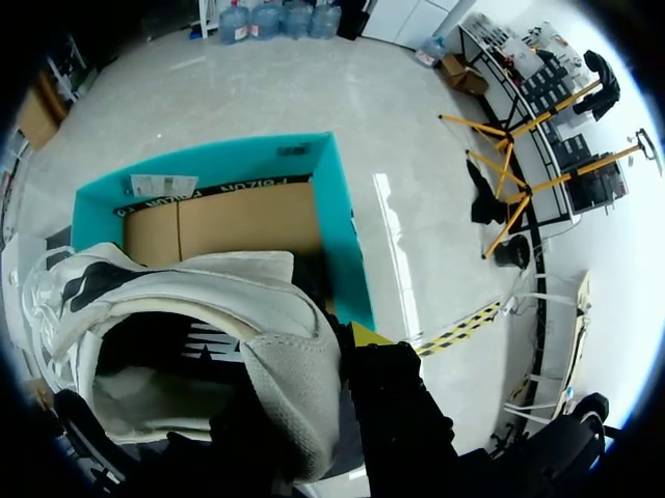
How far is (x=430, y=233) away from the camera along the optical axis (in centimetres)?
136.4

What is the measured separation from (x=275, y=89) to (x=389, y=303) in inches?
64.36

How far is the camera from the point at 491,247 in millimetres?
1432

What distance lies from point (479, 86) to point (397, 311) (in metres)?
2.664

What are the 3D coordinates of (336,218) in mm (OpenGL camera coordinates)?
(3, 34, -280)

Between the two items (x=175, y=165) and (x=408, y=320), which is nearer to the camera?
(x=175, y=165)

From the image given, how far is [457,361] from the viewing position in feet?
4.222

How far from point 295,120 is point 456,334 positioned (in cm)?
184.0

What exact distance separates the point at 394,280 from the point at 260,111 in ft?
4.533

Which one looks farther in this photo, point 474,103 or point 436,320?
point 474,103

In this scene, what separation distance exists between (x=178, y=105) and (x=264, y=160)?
5.249 ft

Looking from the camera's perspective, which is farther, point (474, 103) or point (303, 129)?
point (474, 103)

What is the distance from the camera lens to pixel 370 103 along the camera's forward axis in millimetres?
1422

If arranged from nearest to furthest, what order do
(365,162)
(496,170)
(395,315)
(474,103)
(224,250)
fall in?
(224,250) → (395,315) → (365,162) → (496,170) → (474,103)

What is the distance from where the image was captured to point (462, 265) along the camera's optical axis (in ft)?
4.601

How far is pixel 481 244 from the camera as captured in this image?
1.484m

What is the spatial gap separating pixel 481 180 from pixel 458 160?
0.904 ft

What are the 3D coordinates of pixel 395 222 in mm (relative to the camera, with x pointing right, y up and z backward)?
(375, 137, -1309)

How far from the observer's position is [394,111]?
146.7cm

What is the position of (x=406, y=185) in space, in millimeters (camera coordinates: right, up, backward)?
(483, 397, -1373)

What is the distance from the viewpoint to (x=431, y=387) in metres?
1.209

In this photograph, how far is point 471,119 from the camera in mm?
1751

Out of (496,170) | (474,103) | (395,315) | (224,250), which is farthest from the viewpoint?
(474,103)
